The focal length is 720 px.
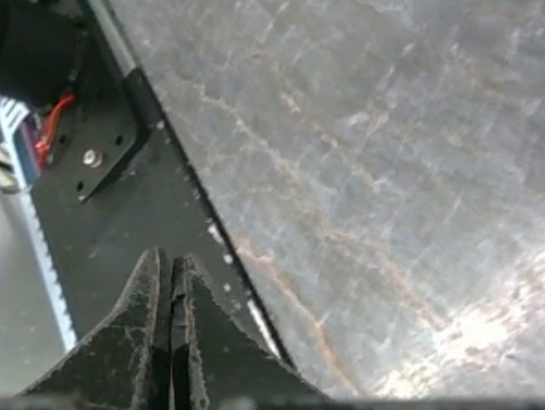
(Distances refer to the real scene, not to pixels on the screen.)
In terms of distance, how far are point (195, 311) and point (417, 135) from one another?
0.689 ft

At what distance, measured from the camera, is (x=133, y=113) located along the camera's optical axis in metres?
0.40

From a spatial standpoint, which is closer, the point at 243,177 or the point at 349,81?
the point at 349,81

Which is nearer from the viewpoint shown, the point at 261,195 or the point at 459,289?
the point at 459,289

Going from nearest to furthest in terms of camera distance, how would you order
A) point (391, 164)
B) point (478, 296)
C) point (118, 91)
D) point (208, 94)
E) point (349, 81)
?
point (478, 296) < point (391, 164) < point (349, 81) < point (208, 94) < point (118, 91)

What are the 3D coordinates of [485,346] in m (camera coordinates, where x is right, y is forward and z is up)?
(0.075, 0.269, -0.050)

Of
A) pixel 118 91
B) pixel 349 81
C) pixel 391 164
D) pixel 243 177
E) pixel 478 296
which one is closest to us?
pixel 478 296

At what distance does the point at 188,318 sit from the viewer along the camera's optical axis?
0.11 meters

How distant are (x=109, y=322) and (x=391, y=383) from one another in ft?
0.67

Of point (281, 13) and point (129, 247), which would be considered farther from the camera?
point (129, 247)

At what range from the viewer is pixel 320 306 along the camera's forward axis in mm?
314

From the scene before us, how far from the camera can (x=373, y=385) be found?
29.3cm

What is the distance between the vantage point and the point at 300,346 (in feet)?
1.04

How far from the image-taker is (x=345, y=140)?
322 mm

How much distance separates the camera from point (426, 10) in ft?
1.01

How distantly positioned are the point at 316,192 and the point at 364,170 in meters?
0.03

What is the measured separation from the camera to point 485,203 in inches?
10.98

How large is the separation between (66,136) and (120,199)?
64 millimetres

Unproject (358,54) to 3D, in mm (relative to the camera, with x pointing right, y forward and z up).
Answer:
(38, 327, 67)

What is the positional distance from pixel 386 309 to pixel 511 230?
5.7 cm

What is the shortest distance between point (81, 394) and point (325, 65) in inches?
10.87

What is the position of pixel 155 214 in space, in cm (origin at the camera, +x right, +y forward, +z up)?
(-6.4, 38.5, -0.5)

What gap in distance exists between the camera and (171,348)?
96mm
